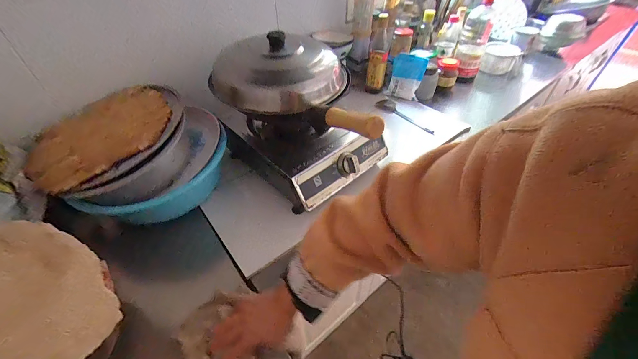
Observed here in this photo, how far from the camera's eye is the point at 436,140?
3.279ft

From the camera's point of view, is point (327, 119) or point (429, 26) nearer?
point (327, 119)

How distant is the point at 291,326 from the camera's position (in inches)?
18.58

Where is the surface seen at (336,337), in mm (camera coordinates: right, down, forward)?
(74, 655, 1140)

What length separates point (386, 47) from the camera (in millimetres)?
949

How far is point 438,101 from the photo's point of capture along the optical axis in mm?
1060

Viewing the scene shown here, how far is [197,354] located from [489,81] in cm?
132.6

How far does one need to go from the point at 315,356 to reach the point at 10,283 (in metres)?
1.023

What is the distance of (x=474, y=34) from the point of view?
1.082m

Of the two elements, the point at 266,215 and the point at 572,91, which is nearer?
the point at 266,215

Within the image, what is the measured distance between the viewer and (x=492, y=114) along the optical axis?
127.9 cm

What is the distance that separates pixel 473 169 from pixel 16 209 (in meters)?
0.713

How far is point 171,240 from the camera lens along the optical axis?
2.252ft

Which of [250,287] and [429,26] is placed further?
[429,26]

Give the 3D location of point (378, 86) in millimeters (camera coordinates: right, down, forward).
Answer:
(216, -337, 998)

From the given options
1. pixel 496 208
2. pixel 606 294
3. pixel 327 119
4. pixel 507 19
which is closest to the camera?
pixel 606 294

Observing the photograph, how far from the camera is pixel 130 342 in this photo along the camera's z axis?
605mm

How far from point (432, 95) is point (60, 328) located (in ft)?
3.661

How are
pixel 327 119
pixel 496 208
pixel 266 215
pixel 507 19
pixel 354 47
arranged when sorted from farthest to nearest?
pixel 507 19
pixel 354 47
pixel 266 215
pixel 327 119
pixel 496 208

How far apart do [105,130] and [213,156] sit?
8.44 inches

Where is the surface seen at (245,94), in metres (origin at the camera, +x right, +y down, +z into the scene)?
(-0.149, -0.172, 0.560)

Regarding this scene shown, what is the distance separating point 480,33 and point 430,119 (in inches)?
17.93

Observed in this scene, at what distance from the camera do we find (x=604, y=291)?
14.2 centimetres
